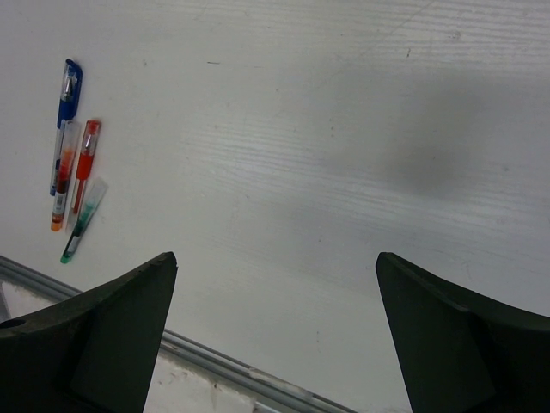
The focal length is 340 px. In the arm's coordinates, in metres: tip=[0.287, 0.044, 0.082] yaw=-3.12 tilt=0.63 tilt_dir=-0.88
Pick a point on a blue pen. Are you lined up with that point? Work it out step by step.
Blue pen: pixel (73, 72)
Where the gripper would land, going straight down: (334, 197)
Offset right in the picture ≈ -0.230 m
Offset up in the picture ≈ 0.085 m
Picture right, in the arm's axes = (cos(yaw), sin(yaw)) = (cos(-3.12), sin(-3.12)) = (-1.000, -0.022)
Picture up, in the arm's axes = (-sin(yaw), cos(yaw)) = (0.022, -1.000)
Move = offset right × picture right + offset up × picture up = -0.230 × (-1.000, -0.022) + 0.085 × (0.022, -1.000) = (0.232, -0.080) m
New position = tip + move = (0.287, 0.044) + (0.232, -0.080) = (0.519, -0.036) m
Length of the move = √(0.232² + (-0.080)²) = 0.245 m
Lined up (within 0.02 m)? 0.245 ≥ 0.02, so no
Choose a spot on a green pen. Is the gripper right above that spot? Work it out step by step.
Green pen: pixel (94, 197)
Where the gripper would land, going straight down: (334, 197)
Offset right in the picture ≈ -0.242 m
Offset up in the picture ≈ -0.031 m
Picture right, in the arm's axes = (cos(yaw), sin(yaw)) = (cos(-3.12), sin(-3.12)) = (-1.000, -0.022)
Picture up, in the arm's axes = (-sin(yaw), cos(yaw)) = (0.022, -1.000)
Move = offset right × picture right + offset up × picture up = -0.242 × (-1.000, -0.022) + (-0.031) × (0.022, -1.000) = (0.241, 0.036) m
New position = tip + move = (0.287, 0.044) + (0.241, 0.036) = (0.528, 0.080) m
Length of the move = √(0.241² + 0.036²) = 0.244 m
Lined up (within 0.02 m)? 0.244 ≥ 0.02, so no
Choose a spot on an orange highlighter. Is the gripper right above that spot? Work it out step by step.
Orange highlighter: pixel (70, 126)
Where the gripper would land, going straight down: (334, 197)
Offset right in the picture ≈ -0.253 m
Offset up in the picture ≈ 0.038 m
Picture right, in the arm's axes = (cos(yaw), sin(yaw)) = (cos(-3.12), sin(-3.12)) = (-1.000, -0.022)
Picture up, in the arm's axes = (-sin(yaw), cos(yaw)) = (0.022, -1.000)
Move = offset right × picture right + offset up × picture up = -0.253 × (-1.000, -0.022) + 0.038 × (0.022, -1.000) = (0.254, -0.032) m
New position = tip + move = (0.287, 0.044) + (0.254, -0.032) = (0.541, 0.012) m
Length of the move = √(0.254² + (-0.032)²) = 0.256 m
Lined up (within 0.02 m)? 0.256 ≥ 0.02, so no
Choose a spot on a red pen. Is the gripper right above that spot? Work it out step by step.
Red pen: pixel (90, 137)
Where the gripper would land, going straight down: (334, 197)
Offset right in the picture ≈ -0.223 m
Offset up in the picture ≈ 0.031 m
Picture right, in the arm's axes = (cos(yaw), sin(yaw)) = (cos(-3.12), sin(-3.12)) = (-1.000, -0.022)
Picture up, in the arm's axes = (-sin(yaw), cos(yaw)) = (0.022, -1.000)
Move = offset right × picture right + offset up × picture up = -0.223 × (-1.000, -0.022) + 0.031 × (0.022, -1.000) = (0.224, -0.026) m
New position = tip + move = (0.287, 0.044) + (0.224, -0.026) = (0.511, 0.018) m
Length of the move = √(0.224² + (-0.026)²) = 0.226 m
Lined up (within 0.02 m)? 0.226 ≥ 0.02, so no
